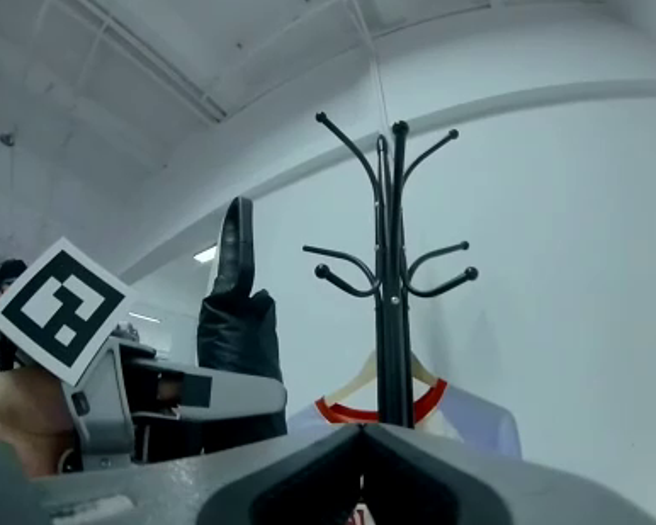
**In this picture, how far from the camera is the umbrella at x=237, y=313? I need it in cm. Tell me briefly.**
I'd estimate 21.0 cm.

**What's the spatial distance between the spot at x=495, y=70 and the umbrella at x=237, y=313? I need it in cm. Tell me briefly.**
approx 137.4 cm

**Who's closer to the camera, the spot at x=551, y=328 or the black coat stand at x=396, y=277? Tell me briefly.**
The nearer one is the black coat stand at x=396, y=277.

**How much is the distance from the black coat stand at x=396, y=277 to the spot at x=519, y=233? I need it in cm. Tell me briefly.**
Approximately 50.3 cm.

